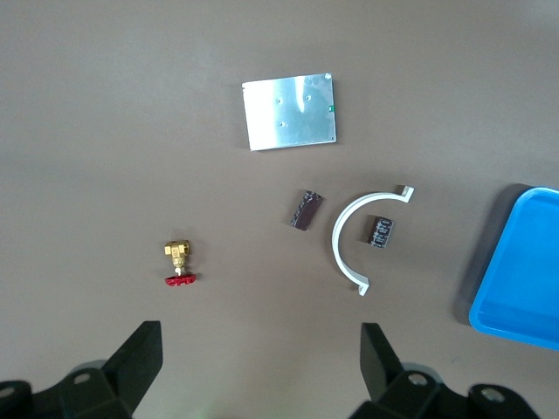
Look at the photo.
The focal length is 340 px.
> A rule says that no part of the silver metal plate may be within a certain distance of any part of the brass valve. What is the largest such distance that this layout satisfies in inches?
about 7.8 inches
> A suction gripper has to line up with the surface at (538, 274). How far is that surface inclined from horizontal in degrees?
about 0 deg
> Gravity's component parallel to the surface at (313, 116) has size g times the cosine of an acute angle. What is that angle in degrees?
about 89 deg
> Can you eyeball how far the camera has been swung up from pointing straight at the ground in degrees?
about 13 deg
